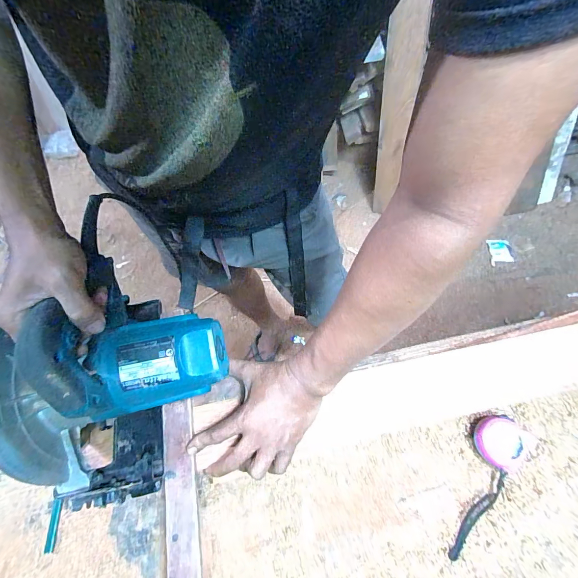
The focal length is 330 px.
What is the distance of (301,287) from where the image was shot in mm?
583

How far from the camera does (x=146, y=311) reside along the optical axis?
48.5cm

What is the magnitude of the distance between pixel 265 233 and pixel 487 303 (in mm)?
1164

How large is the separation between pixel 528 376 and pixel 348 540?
344mm

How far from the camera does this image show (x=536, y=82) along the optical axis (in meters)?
0.172

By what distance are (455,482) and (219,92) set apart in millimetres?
561

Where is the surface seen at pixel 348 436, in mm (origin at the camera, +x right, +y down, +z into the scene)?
(93, 229, 510)

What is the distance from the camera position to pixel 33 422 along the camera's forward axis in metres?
0.324

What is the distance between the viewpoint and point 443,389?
518 millimetres

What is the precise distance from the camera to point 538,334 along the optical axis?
49.4 cm

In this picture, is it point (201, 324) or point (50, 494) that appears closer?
point (201, 324)

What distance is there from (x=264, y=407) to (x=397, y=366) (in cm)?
27.7

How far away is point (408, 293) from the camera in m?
0.273

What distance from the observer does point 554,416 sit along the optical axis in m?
0.510

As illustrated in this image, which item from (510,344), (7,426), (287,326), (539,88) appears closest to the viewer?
(539,88)

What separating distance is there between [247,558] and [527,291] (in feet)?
4.409

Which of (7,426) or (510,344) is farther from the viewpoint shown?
(510,344)

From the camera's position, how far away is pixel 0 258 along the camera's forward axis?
1631 mm

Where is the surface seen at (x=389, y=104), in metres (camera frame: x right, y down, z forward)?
(0.360, -0.660, 1.171)

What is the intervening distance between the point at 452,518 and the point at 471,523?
25 mm

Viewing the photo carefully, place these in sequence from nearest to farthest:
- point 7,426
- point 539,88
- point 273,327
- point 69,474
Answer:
1. point 539,88
2. point 7,426
3. point 69,474
4. point 273,327

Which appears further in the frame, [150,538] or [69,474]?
[150,538]

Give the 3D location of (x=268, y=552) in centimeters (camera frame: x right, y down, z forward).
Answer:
(-2.8, 35.8, 44.6)
